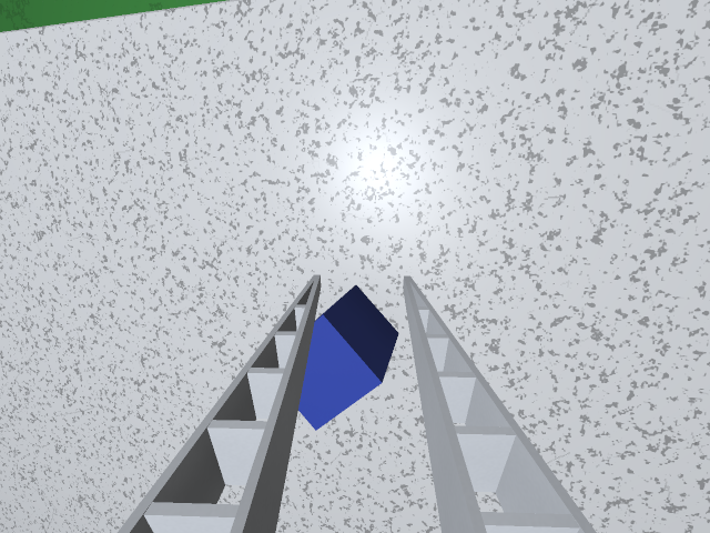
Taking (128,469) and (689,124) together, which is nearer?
(689,124)

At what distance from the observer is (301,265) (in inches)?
7.57

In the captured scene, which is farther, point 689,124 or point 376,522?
point 376,522

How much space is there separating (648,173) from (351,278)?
0.474 feet

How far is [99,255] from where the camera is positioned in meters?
0.230

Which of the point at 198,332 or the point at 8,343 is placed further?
the point at 8,343

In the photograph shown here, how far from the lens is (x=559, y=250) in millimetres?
157

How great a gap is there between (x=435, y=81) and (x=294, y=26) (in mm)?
79

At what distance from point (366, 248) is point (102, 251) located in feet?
0.619

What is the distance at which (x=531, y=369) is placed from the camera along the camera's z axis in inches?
6.67

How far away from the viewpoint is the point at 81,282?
9.42 inches

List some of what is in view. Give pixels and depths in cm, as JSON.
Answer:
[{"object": "block", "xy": [345, 356], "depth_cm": 13.5}]

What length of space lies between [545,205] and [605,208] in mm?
25

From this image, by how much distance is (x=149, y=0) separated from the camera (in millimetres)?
1071

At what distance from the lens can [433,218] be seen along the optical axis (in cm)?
16.9

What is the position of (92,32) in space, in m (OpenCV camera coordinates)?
(-0.160, -0.142, 0.200)

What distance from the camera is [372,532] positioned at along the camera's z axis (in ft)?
0.699

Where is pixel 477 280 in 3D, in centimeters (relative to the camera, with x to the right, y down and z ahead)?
(6.3, 0.7, 16.9)
